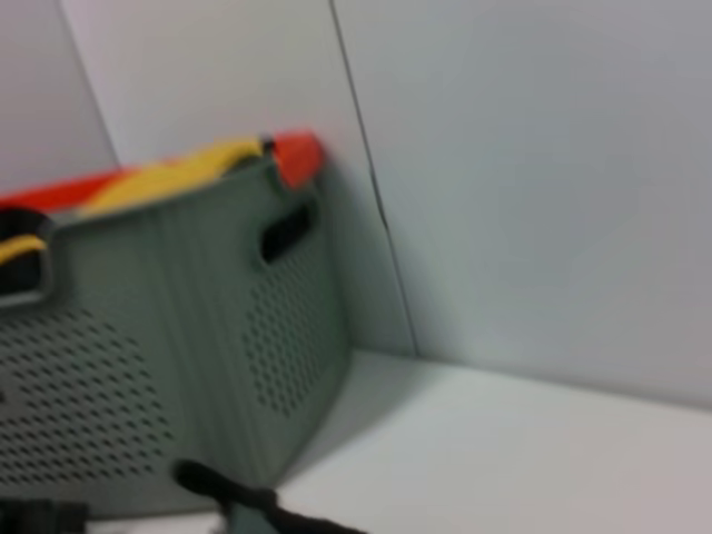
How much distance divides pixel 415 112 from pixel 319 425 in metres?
0.244

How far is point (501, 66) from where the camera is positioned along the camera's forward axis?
415 millimetres

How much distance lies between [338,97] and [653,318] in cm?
27.2

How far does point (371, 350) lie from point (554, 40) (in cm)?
32.2

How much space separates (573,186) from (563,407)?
155mm

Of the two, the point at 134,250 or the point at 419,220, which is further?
the point at 419,220

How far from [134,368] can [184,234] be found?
90 mm

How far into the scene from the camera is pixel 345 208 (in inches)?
22.01

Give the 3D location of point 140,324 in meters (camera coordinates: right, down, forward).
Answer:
(-0.128, 0.032, 0.390)

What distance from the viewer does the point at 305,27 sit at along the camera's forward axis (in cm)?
50.8

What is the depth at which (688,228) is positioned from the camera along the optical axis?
38.2 cm

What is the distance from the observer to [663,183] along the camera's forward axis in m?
0.380

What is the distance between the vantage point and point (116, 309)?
0.383 m

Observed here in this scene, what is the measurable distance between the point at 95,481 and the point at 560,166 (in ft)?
1.182

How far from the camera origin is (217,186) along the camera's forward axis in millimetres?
394

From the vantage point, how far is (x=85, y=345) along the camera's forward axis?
0.393 meters

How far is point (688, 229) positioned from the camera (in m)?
0.382

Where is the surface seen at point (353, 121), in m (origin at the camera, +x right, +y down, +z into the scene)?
(-0.008, -0.112, 0.514)

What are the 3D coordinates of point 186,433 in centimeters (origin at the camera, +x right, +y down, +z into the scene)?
(-11.1, 10.3, 42.5)
